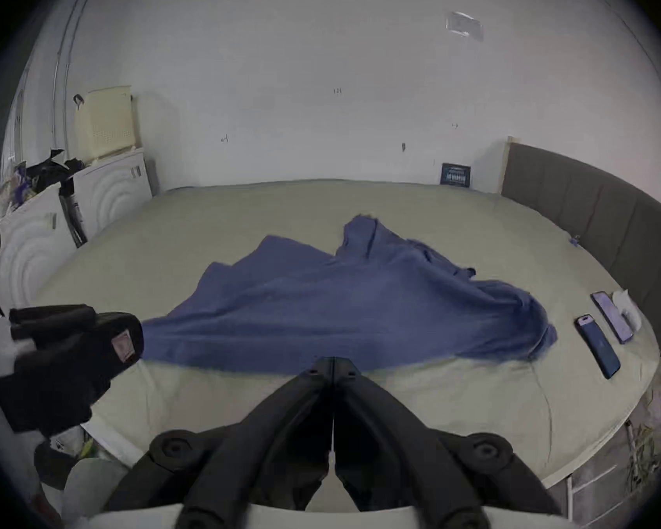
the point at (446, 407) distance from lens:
19.3 centimeters.
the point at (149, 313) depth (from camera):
30.8 centimeters.
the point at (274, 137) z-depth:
101.8 centimeters.
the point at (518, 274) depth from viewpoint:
36.8 centimeters.
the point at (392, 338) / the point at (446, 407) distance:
11.0 centimeters.
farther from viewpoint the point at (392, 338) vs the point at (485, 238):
The point at (485, 238).
